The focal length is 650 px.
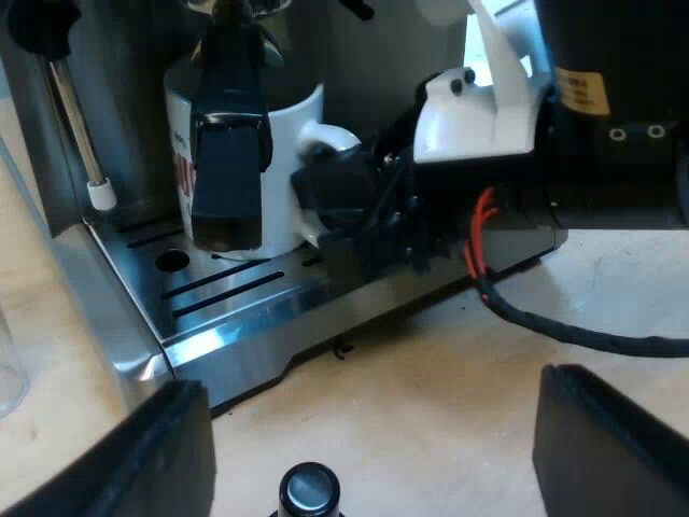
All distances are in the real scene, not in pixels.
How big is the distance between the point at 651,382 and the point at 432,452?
0.153m

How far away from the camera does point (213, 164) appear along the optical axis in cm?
20.3

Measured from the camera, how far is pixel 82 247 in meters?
0.372

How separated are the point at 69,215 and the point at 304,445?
18.8 centimetres

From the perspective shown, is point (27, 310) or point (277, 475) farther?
point (27, 310)

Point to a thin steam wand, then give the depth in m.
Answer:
(73, 119), 0.325 m

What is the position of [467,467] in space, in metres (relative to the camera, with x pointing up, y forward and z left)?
(-0.103, 0.351, -0.061)

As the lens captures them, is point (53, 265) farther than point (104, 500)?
Yes

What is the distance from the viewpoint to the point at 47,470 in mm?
329

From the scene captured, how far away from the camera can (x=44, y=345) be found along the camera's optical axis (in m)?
0.385

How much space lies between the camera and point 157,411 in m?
0.101

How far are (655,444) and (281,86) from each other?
11.07 inches

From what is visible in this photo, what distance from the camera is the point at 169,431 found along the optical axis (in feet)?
0.316

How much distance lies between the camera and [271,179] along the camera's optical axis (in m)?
0.338

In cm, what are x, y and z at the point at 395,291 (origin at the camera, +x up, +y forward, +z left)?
(-1.0, 39.3, -2.6)

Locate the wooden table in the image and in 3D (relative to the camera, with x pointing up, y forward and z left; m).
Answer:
(452, 366), at (-0.056, 0.401, -0.061)

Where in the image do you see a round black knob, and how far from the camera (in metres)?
(310, 490), 0.260 metres

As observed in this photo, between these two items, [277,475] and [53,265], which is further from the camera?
[53,265]

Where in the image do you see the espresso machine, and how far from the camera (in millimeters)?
[124,97], 343 millimeters

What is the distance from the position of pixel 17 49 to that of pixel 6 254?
6.80 inches

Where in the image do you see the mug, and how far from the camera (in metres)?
(289, 162), 0.337 metres

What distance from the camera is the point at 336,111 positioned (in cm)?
44.8
